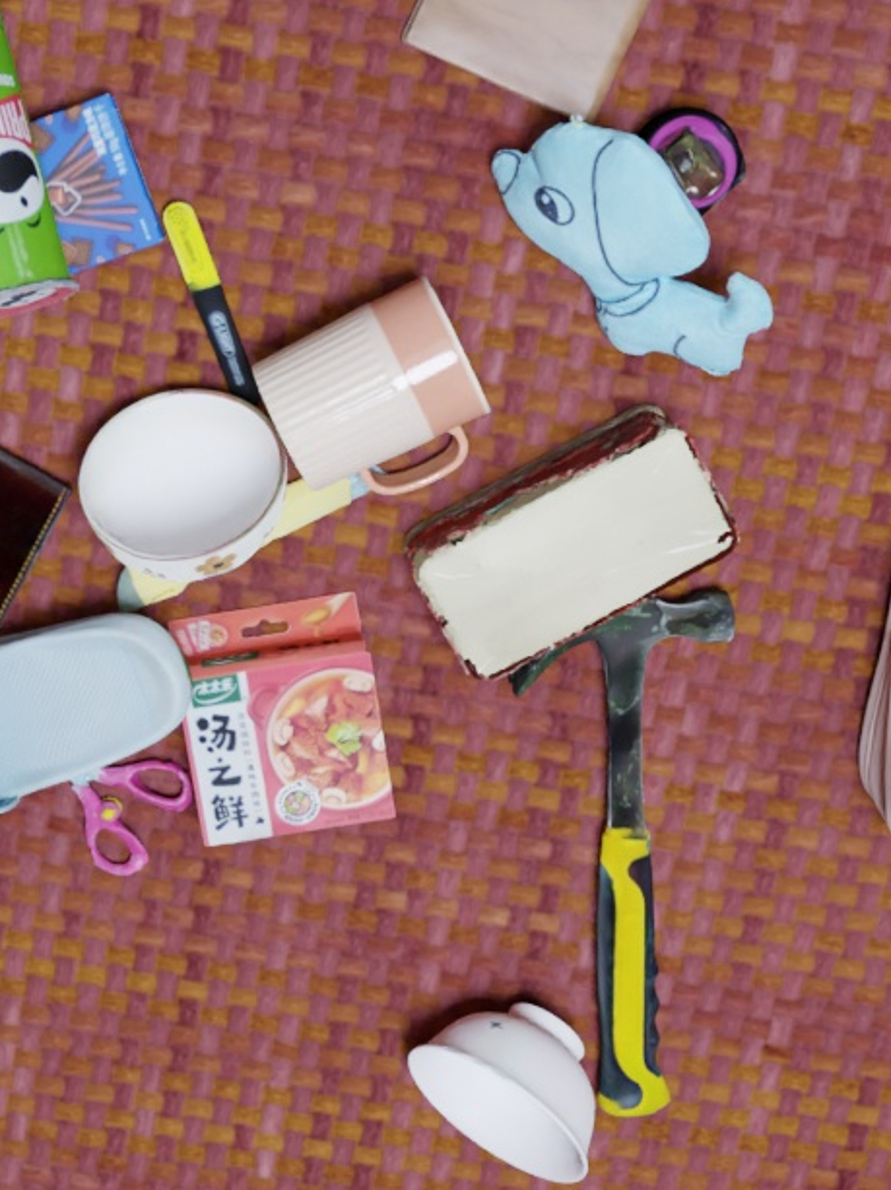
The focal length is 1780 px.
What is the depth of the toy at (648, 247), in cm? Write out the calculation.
Edges: (543, 131), (733, 372)
True size parallel to the image plane ≈ 16.3 cm
Size in pixels = √((733 - 543)² + (372 - 131)²) = 307 px
Distance = focal length × true size / size in pixels = 1780 × 16.3 / 307 = 94.5 cm
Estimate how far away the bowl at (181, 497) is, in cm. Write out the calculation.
Edges: (76, 483), (287, 483)
True size parallel to the image plane ≈ 11.7 cm
Size in pixels = 287 - 76 = 211 px
Distance = focal length × true size / size in pixels = 1780 × 11.7 / 211 = 98.7 cm
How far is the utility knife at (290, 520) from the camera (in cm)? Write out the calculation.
Edges: (117, 599), (360, 475)
True size parallel to the image plane ≈ 15.6 cm
Size in pixels = √((360 - 117)² + (599 - 475)²) = 273 px
Distance = focal length × true size / size in pixels = 1780 × 15.6 / 273 = 101.7 cm
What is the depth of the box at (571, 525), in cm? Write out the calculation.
Edges: (433, 616), (707, 469)
True size parallel to the image plane ≈ 17.2 cm
Size in pixels = √((707 - 433)² + (616 - 469)²) = 311 px
Distance = focal length × true size / size in pixels = 1780 × 17.2 / 311 = 98.4 cm
